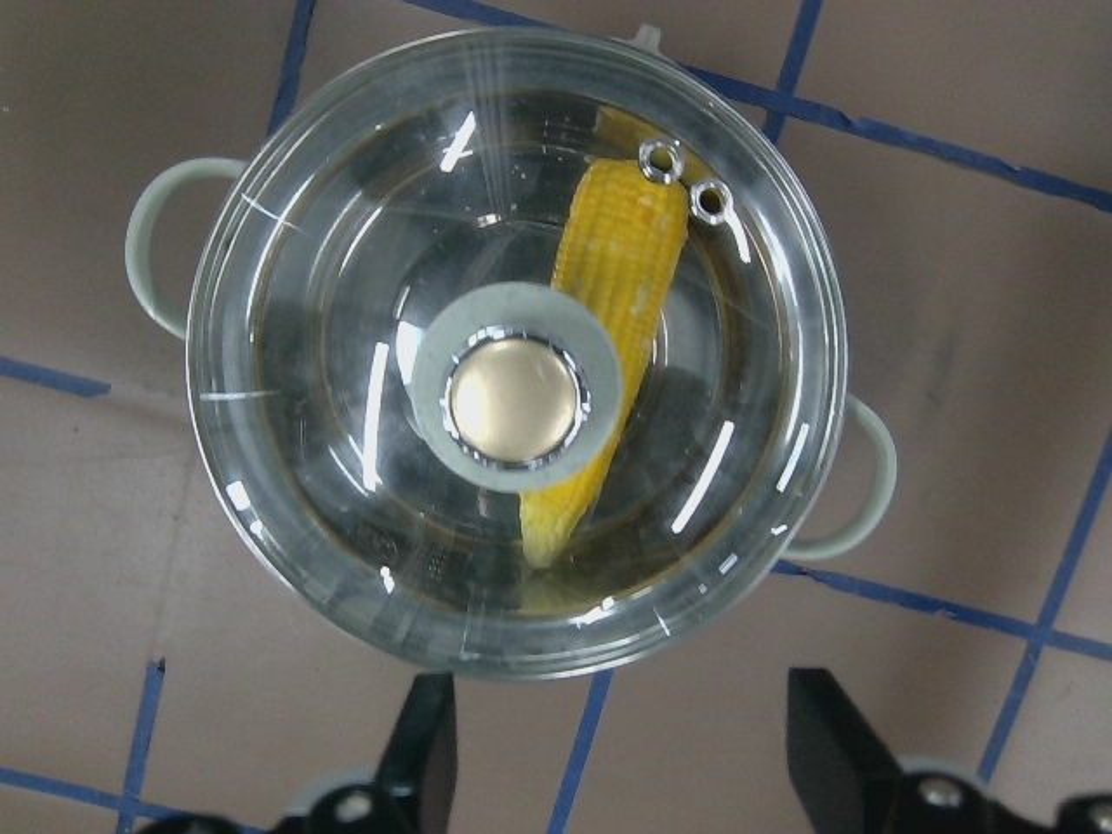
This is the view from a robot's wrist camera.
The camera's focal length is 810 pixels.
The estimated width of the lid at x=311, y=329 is 10 inches.
